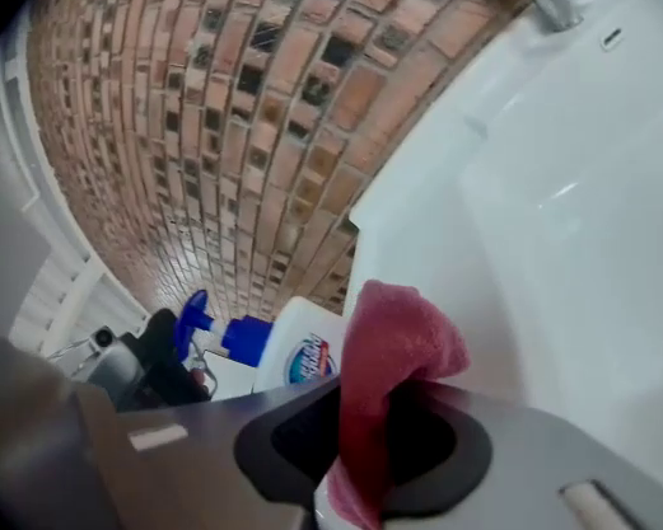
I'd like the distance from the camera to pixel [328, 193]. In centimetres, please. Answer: 40.9 centimetres
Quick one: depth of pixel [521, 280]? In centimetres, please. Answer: 9.3 centimetres
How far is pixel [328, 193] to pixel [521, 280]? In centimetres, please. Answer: 38.0 centimetres
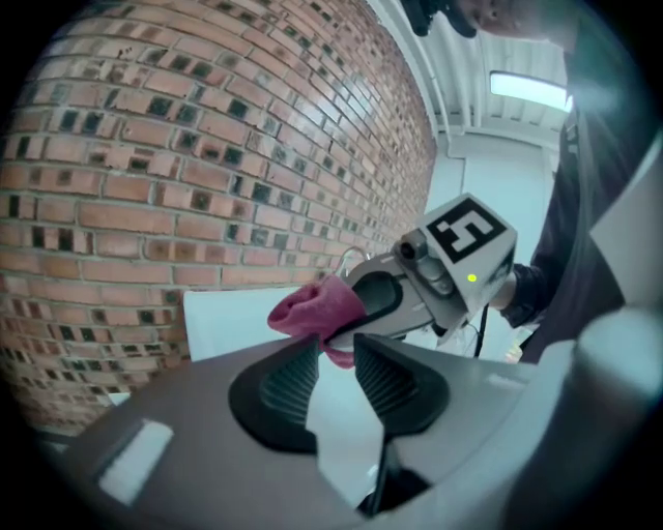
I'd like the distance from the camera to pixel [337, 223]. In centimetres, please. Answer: 64.1 centimetres
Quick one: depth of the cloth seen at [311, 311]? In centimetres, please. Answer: 12.4 centimetres
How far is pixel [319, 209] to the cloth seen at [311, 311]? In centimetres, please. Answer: 48.5 centimetres
